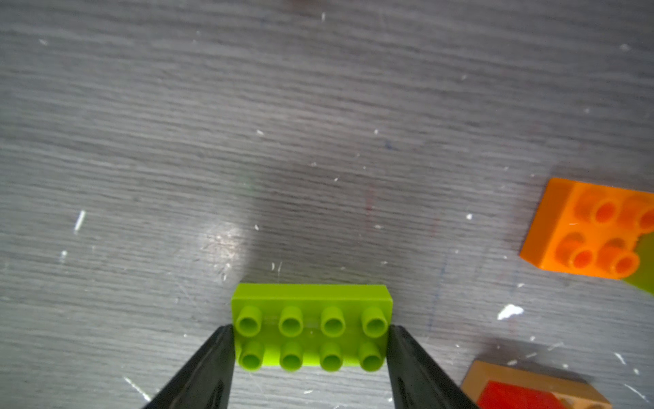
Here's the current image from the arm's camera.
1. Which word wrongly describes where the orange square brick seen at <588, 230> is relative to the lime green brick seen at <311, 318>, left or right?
Left.
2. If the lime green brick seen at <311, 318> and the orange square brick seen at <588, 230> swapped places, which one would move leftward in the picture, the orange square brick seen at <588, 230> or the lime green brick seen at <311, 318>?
The orange square brick.
